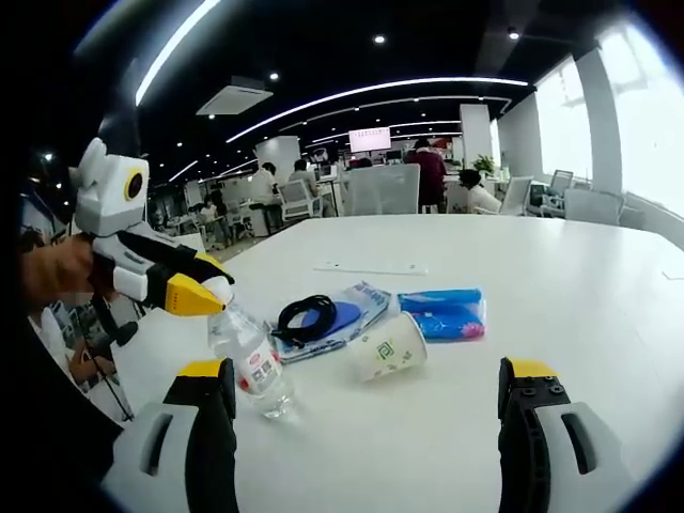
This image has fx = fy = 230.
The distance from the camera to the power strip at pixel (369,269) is 23 inches.
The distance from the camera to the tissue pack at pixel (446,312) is 13 inches.
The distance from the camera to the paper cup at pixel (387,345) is 10 inches.
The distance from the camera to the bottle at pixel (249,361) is 7 inches.
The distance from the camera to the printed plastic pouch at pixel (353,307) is 16 inches.
